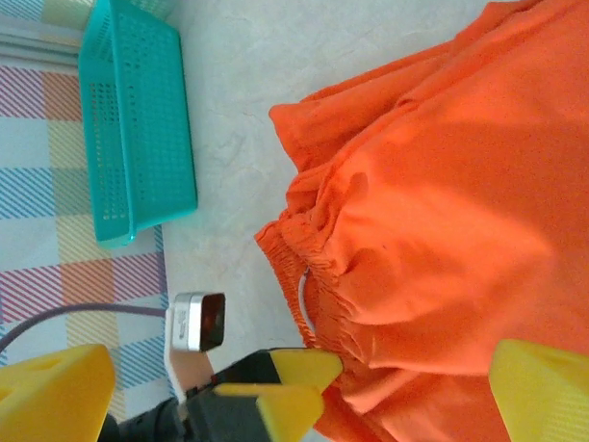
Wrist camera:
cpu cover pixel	No cpu cover in this image.
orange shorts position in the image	(452, 199)
